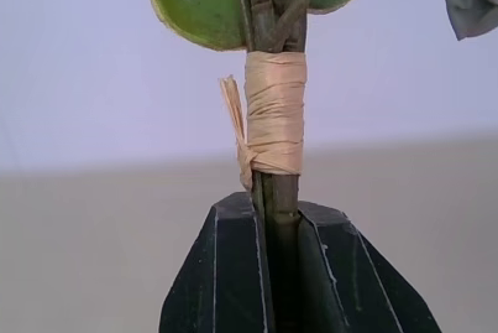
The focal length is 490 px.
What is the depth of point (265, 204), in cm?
9.0
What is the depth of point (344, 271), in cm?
6.9
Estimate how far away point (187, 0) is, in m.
0.091
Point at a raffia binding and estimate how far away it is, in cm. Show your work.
Position in the image: (273, 112)
Opposite edges: (258, 52), (284, 174)
Apparent span = √((284 - 258)² + (174 - 52)²) = 125 px
Real span ≈ 2.3 cm
Distance = focal length × real span / apparent span = 490 × 2.3 / 125 = 9.0 cm
